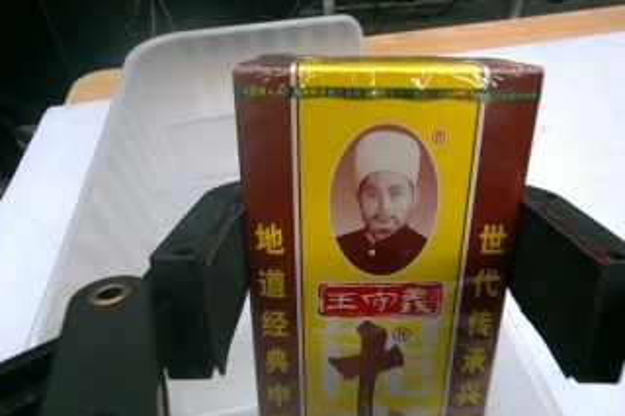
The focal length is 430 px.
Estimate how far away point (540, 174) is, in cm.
27.4
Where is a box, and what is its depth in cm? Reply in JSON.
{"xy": [385, 141], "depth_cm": 7.9}
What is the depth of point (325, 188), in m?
0.082
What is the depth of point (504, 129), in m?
0.079
